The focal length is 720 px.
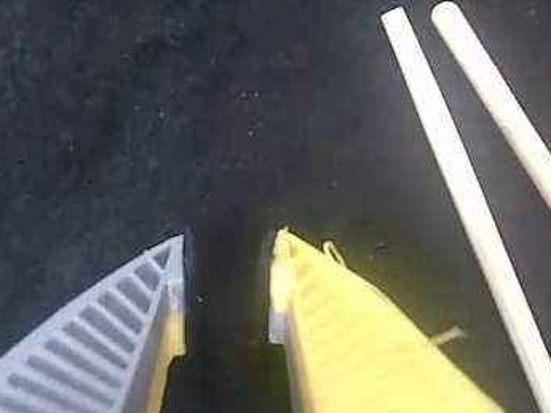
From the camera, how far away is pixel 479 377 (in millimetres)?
153

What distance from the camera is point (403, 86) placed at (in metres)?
0.14

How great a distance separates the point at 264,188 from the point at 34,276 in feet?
0.15

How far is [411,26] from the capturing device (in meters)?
0.14

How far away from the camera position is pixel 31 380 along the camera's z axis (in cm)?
9.4

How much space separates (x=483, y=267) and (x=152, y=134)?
72mm

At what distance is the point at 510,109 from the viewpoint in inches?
5.82

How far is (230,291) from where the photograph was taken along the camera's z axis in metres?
0.14

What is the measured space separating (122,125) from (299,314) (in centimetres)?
5.3

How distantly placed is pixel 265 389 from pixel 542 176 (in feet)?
0.23

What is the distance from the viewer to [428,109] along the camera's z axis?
0.14 metres

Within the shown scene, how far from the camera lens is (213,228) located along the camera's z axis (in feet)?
0.46

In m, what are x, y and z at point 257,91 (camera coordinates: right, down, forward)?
(-0.003, -0.022, 0.140)

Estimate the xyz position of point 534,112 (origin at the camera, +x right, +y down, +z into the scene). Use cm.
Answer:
(5.3, -1.9, 14.9)

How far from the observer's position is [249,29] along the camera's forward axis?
5.46 inches

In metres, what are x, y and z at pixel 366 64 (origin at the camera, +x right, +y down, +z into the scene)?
(0.018, -0.028, 0.143)

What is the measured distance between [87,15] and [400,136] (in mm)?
65

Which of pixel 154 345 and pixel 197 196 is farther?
pixel 197 196

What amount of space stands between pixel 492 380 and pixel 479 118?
5.4 cm

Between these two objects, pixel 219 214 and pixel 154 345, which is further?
pixel 219 214
